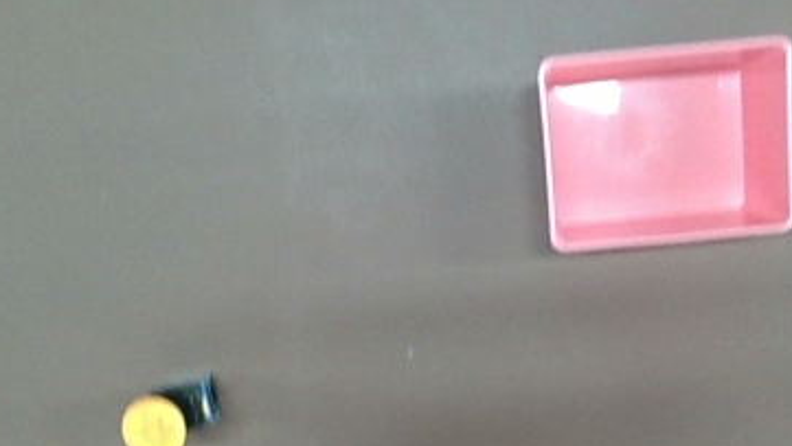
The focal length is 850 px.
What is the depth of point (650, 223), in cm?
54.3
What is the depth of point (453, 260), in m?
0.570
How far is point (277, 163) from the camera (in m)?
0.558
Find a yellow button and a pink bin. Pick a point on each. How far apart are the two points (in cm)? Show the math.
Yellow button: pixel (152, 422), depth ≈ 51.0 cm
Pink bin: pixel (670, 141), depth ≈ 55.2 cm
Difference across the image ≈ 36.8 cm
Depth difference = 55.2 - 51.0 = 4.2 cm
Total distance = √(difference across the image² + depth difference²) = √(36.8² + 4.2²) = 37.0 cm
